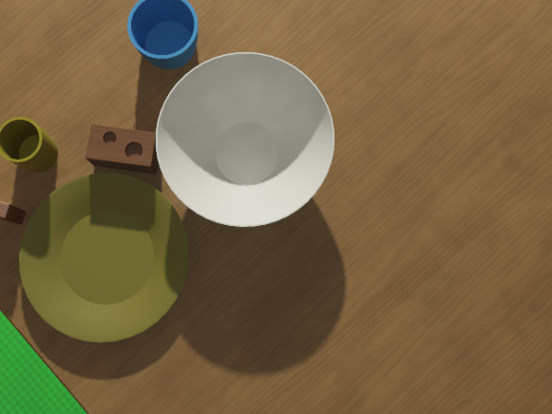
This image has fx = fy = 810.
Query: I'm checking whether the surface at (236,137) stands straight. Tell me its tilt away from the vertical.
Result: Approximately 90°.
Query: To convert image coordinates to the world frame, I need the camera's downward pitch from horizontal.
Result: Approximately 82°.
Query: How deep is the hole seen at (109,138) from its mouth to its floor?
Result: Approximately 5 mm.
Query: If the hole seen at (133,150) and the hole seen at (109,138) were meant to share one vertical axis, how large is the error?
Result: Approximately 28 mm.
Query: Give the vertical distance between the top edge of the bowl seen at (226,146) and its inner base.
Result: Approximately 75 mm.
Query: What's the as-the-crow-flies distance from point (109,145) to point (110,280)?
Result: Approximately 137 mm.
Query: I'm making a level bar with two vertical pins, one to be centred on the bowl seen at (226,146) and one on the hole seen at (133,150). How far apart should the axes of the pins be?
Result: Approximately 112 mm.
